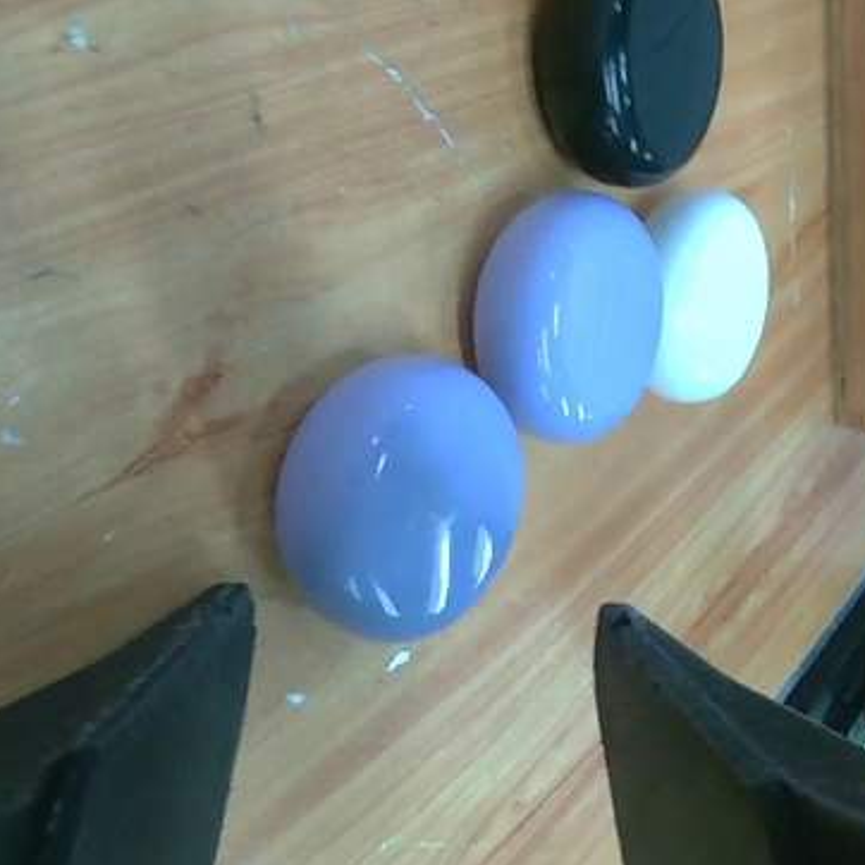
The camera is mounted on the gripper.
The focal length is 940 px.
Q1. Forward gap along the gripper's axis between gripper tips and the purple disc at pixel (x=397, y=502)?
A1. 1.2 cm

